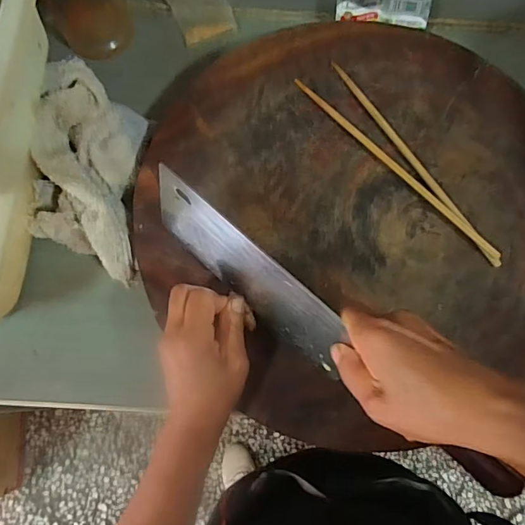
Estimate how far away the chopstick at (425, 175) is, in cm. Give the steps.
Endpoints: (331, 62), (500, 263)
Actual span ≈ 27.4 cm
Span in pixels = sqrt((500 - 331)^2 + (263 - 62)^2) = 263 px
Focal length ≈ 450 px
Depth = focal length * actual span / span in pixels = 450 * 27.4 / 263 = 46.9 cm
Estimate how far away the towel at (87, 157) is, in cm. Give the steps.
Endpoints: (48, 63), (128, 286)
Actual span ≈ 24.4 cm
Span in pixels = sqrt((128 - 48)^2 + (286 - 63)^2) = 237 px
Depth = focal length * actual span / span in pixels = 450 * 24.4 / 237 = 46.3 cm
